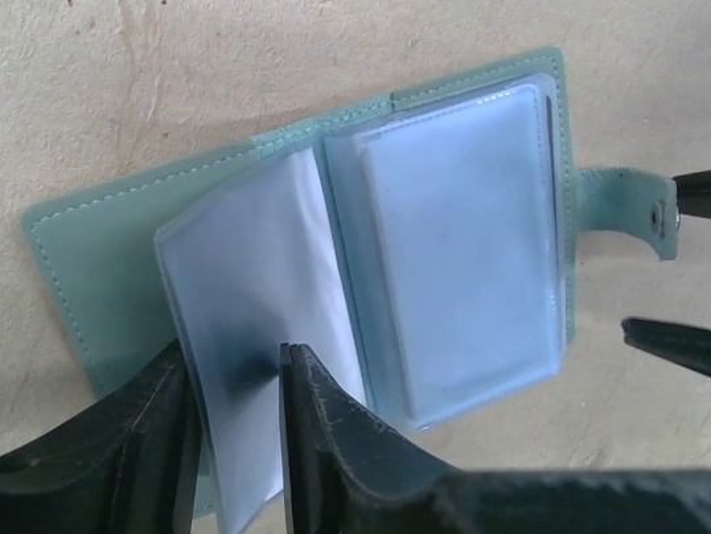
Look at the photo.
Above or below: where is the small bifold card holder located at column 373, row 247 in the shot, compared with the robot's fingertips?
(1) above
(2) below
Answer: 1
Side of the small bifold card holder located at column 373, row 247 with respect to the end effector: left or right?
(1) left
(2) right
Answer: 2
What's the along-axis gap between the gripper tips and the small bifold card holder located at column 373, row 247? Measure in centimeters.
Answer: 2.5 cm
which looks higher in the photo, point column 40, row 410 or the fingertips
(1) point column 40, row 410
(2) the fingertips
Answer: 2
